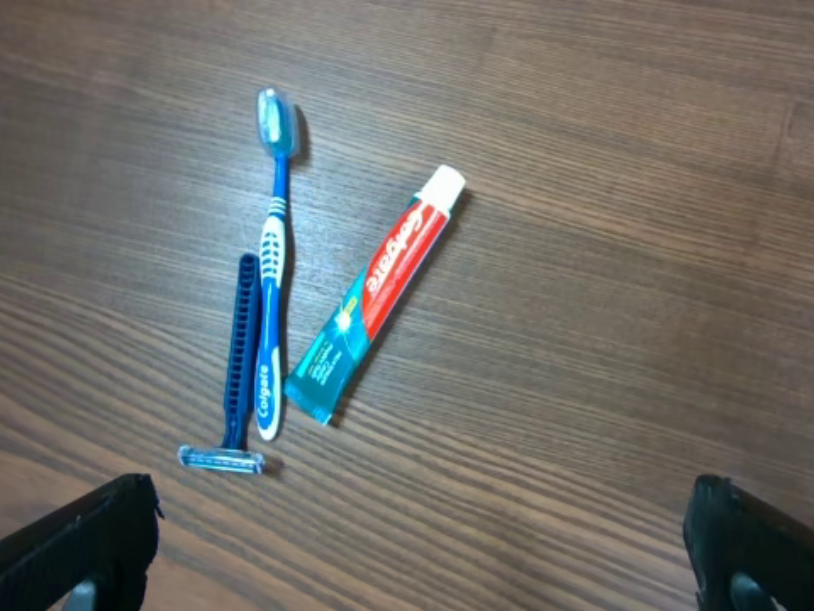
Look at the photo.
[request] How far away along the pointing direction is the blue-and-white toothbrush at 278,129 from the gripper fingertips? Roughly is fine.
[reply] The blue-and-white toothbrush at 278,129: 24 cm.
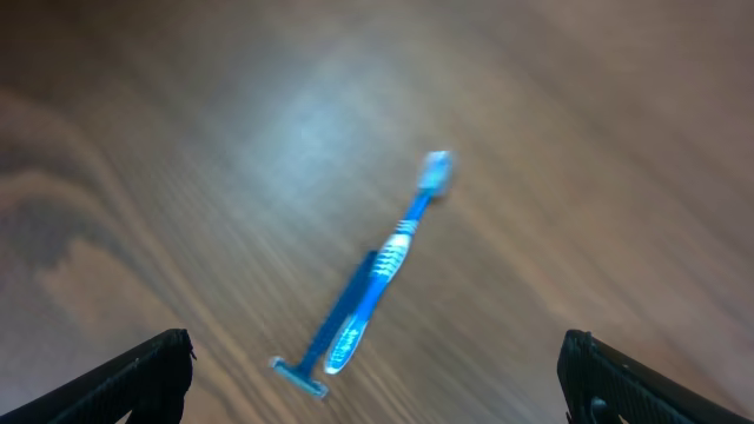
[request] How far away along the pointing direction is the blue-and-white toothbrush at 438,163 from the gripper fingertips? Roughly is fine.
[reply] The blue-and-white toothbrush at 438,163: 22 cm.
